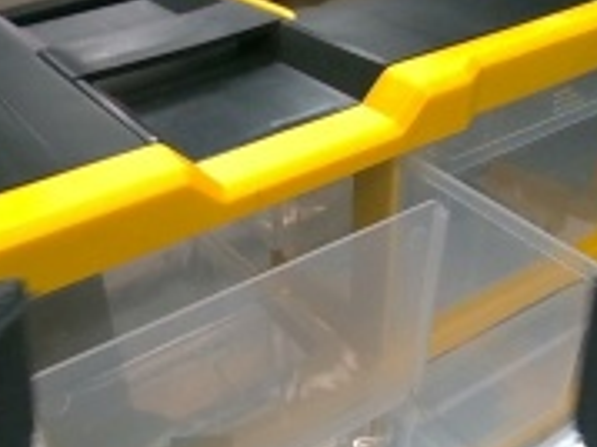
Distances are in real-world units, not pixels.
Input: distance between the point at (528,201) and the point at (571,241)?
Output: ~4.1 centimetres
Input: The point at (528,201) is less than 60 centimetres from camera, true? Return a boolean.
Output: true
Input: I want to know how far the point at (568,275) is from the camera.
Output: Approximately 16.3 centimetres.
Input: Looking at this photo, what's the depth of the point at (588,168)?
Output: Close to 27.8 centimetres.
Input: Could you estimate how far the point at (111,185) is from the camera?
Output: That's 14.9 centimetres.
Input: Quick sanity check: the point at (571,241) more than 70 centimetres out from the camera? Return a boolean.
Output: false
